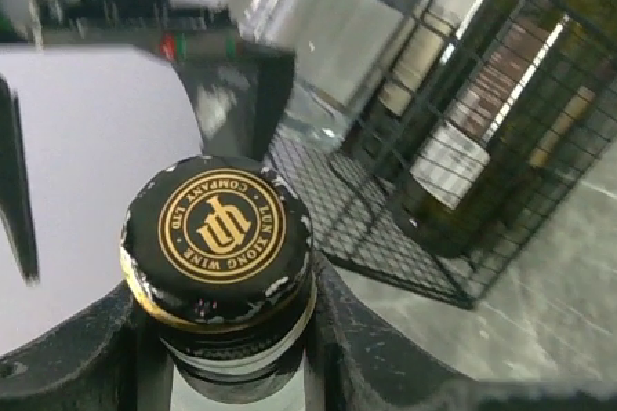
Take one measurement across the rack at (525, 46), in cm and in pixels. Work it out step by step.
Actual span ~ 16.4 cm
Edge pixels: (384, 77), (550, 215)
Span in the image = sqrt((550 - 384)**2 + (215 - 77)**2) = 216 px
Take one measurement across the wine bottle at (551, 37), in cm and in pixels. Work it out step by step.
Actual span ~ 6.5 cm
Edge pixels: (522, 15), (606, 78)
Span in the image = sqrt((606 - 522)**2 + (78 - 15)**2) = 105 px
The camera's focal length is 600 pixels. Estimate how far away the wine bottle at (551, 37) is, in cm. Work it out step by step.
Depth = focal length * actual span / span in the image = 600 * 6.5 / 105 = 37.1 cm
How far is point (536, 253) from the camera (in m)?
0.41
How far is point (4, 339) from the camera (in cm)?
60.2
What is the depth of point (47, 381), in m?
0.07
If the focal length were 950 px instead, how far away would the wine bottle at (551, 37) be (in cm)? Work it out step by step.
Depth = focal length * actual span / span in the image = 950 * 6.5 / 105 = 58.8 cm
